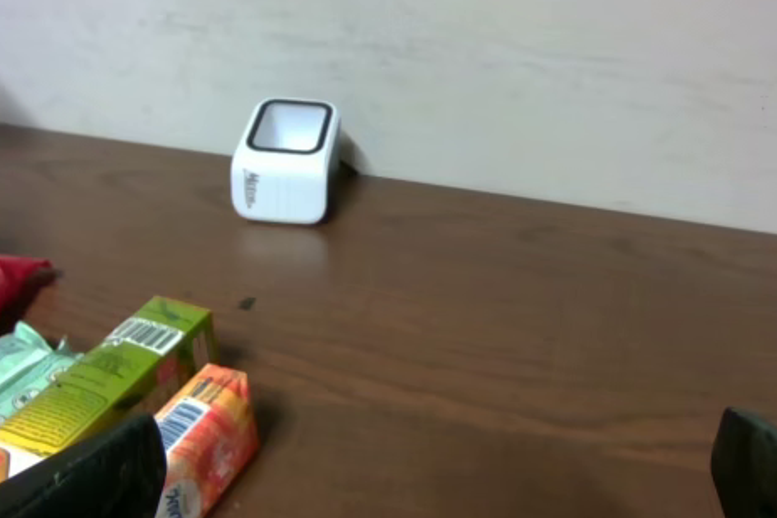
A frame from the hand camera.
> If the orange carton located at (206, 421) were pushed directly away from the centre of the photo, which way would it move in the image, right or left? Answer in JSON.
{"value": "left"}
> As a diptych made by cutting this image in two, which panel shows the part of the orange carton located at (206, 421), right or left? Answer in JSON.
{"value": "left"}
